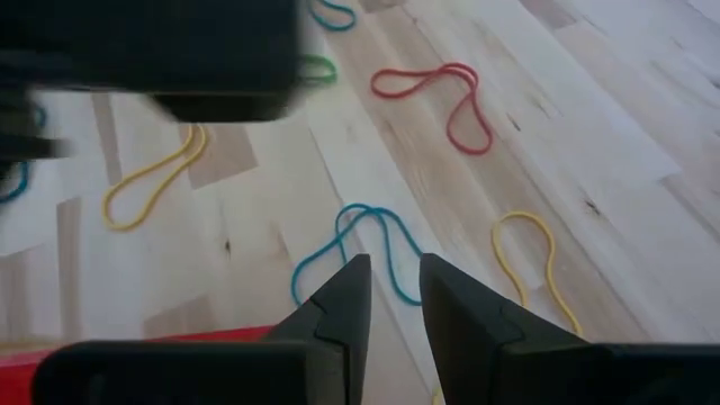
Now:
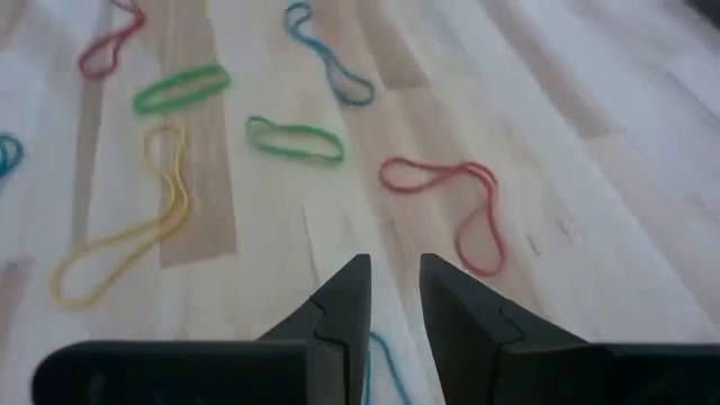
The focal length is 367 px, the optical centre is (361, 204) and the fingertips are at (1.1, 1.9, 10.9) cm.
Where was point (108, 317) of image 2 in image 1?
[157, 232]
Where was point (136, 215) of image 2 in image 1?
[162, 148]
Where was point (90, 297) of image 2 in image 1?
[137, 220]
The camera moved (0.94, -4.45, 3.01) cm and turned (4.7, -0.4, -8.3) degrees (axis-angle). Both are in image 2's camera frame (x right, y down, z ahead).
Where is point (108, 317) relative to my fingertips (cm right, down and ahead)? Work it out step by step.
Same point in image 1: (157, 232)
Lens distortion: small
With the camera's turn undone = (157, 232) rotated by (-4.7, 0.4, 8.3) degrees = (155, 232)
Disparity in y = 232 - 317 = -85 px
Pixels from centre = 232 - 204 = 28 px
Depth = (focal length × move down - pixels from centre × move ahead) / disparity = (367 × (-4.45) - 28 × 3.01) / (-85) = (-1633.15 - 84.28) / (-85) = -1717.43 / (-85) = 20.2 cm
Right of the camera ≈ -14.1 cm
Down from the camera ≈ 6.3 cm
From the fingertips = (right, down, depth) - fingertips = (-14.1, 6.3, 20.2) - (1.1, 1.9, 10.9) = (-15.2, 4.4, 9.3) cm
Between the fingers? no
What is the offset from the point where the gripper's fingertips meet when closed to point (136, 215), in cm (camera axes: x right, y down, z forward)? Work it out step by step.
Same point in image 1: (162, 148)
Lens distortion: small
With the camera's turn undone = (162, 148) rotated by (-4.7, 0.4, 8.3) degrees = (176, 151)
Disparity in y = 151 - 215 = -64 px
Pixels from centre = 151 - 204 = -53 px
Depth = (focal length × move down - pixels from centre × move ahead) / disparity = (367 × (-4.45) - (-53) × 3.01) / (-64) = (-1633.15 - (-159.53)) / (-64) = -1473.62 / (-64) = 23.0 cm
Right of the camera = (x - centre x) × depth / focal length = (136 - 361) × 23.0 / 367 = -14.1 cm
Down from the camera = (y - centre y) × depth / focal length = (215 - 204) × 23.0 / 367 = 0.7 cm
From the fingertips = (right, down, depth) - fingertips = (-14.1, 0.7, 23.0) - (1.1, 1.9, 10.9) = (-15.2, -1.2, 12.1) cm
Between the fingers? no
